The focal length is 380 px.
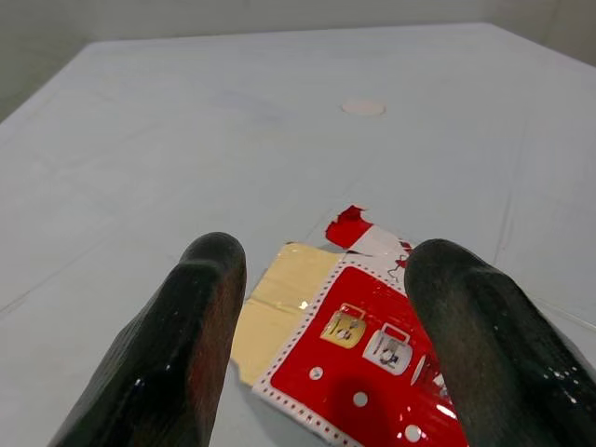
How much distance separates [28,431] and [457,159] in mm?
332

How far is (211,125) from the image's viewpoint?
1.270 feet

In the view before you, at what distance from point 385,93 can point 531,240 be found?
0.275 m

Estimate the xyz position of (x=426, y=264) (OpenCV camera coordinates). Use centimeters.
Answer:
(3.1, 1.0, 9.5)

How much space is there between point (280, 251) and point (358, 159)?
14.0cm

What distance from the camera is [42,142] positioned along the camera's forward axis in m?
0.359

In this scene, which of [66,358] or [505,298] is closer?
[505,298]

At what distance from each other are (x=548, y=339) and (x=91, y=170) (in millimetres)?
342

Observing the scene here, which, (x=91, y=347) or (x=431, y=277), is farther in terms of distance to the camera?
(x=91, y=347)

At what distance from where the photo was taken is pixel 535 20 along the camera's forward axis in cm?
87.5

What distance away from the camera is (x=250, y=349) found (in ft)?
0.584

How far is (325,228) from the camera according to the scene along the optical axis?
0.835 ft

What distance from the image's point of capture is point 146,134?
37.3cm

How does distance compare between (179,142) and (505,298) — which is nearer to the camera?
(505,298)

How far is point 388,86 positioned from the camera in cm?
47.6

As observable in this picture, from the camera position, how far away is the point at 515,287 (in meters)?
0.073

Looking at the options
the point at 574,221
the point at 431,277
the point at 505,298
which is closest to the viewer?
the point at 505,298

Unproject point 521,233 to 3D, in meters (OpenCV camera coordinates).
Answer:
(0.144, 0.005, 0.249)

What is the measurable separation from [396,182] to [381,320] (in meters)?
0.147

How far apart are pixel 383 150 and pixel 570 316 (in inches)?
7.74

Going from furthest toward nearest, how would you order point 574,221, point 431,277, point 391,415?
point 574,221
point 391,415
point 431,277

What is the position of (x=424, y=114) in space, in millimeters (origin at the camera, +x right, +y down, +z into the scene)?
(131, -120, 408)

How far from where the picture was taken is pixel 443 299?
0.273 feet
